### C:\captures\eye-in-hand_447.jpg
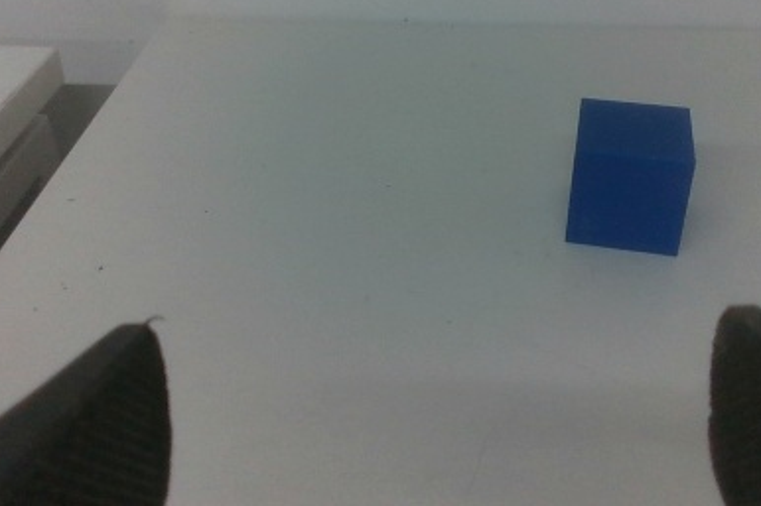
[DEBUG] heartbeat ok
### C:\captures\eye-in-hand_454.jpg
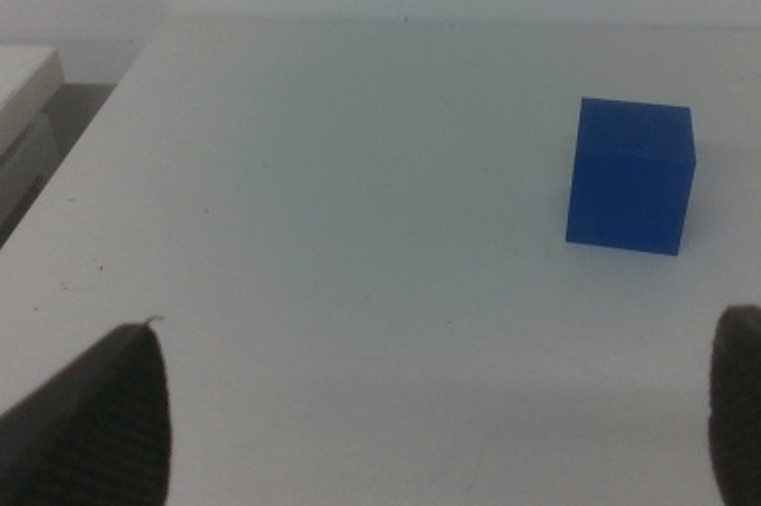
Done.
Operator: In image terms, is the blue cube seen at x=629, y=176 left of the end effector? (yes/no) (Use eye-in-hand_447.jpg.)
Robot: No
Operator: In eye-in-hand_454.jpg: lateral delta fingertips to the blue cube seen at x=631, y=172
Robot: 9.1 cm right
